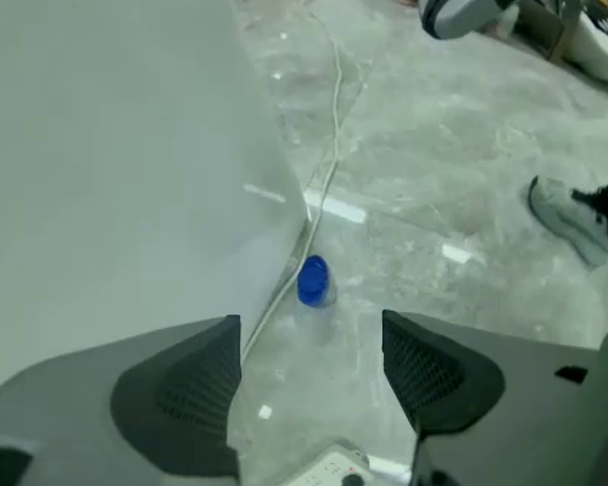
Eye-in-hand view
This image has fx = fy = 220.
Find the distance between the surface at (360, 91) and the camera.
Options: 53.2 cm | 113.1 cm | 240.4 cm | 25.0 cm
Answer:
53.2 cm
Is distance camera to the surface at (332, 193) smaller than 100 cm?
Options: Yes | No
Answer:
Yes
What depth does the camera see the surface at (427, 220) at?
Options: 40.5 cm | 28.6 cm
Answer:
40.5 cm
